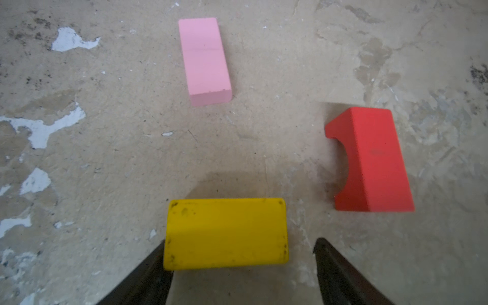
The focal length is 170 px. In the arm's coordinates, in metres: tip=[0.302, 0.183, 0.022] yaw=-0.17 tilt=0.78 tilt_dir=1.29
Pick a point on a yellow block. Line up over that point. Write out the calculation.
Yellow block: pixel (225, 234)
Spot straight below the gripper: (241, 250)
Gap right in the picture ≈ -0.010 m
Gap up in the picture ≈ 0.009 m
Picture right, in the arm's axes = (cos(yaw), sin(yaw)) = (cos(-0.17), sin(-0.17)) = (0.986, -0.169)
Picture up, in the arm's axes = (-sin(yaw), cos(yaw)) = (0.169, 0.986)
Move = gap right × picture right + gap up × picture up = -0.010 × (0.986, -0.169) + 0.009 × (0.169, 0.986) = (-0.008, 0.011) m
New position = tip + move = (0.302, 0.183) + (-0.008, 0.011) = (0.294, 0.194) m
Length of the move = √((-0.008)² + 0.011²) = 0.014 m
Lined up before the move (within 0.02 m)? 0.014 < 0.02, so yes
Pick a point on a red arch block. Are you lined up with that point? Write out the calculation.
Red arch block: pixel (375, 161)
Spot straight below the gripper: (241, 250)
Gap right in the picture ≈ 0.077 m
Gap up in the picture ≈ 0.045 m
Picture right, in the arm's axes = (cos(yaw), sin(yaw)) = (cos(-0.17), sin(-0.17)) = (0.986, -0.169)
Picture up, in the arm's axes = (-sin(yaw), cos(yaw)) = (0.169, 0.986)
Move = gap right × picture right + gap up × picture up = 0.077 × (0.986, -0.169) + 0.045 × (0.169, 0.986) = (0.084, 0.031) m
New position = tip + move = (0.302, 0.183) + (0.084, 0.031) = (0.386, 0.214) m
Length of the move = √(0.084² + 0.031²) = 0.090 m
Lined up (within 0.02 m)? 0.090 ≥ 0.02, so no
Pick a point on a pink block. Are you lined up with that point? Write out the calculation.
Pink block: pixel (204, 60)
Spot straight below the gripper: (241, 250)
Gap right in the picture ≈ -0.027 m
Gap up in the picture ≈ 0.113 m
Picture right, in the arm's axes = (cos(yaw), sin(yaw)) = (cos(-0.17), sin(-0.17)) = (0.986, -0.169)
Picture up, in the arm's axes = (-sin(yaw), cos(yaw)) = (0.169, 0.986)
Move = gap right × picture right + gap up × picture up = -0.027 × (0.986, -0.169) + 0.113 × (0.169, 0.986) = (-0.008, 0.116) m
New position = tip + move = (0.302, 0.183) + (-0.008, 0.116) = (0.294, 0.299) m
Length of the move = √((-0.008)² + 0.116²) = 0.116 m
Lined up (within 0.02 m)? 0.116 ≥ 0.02, so no
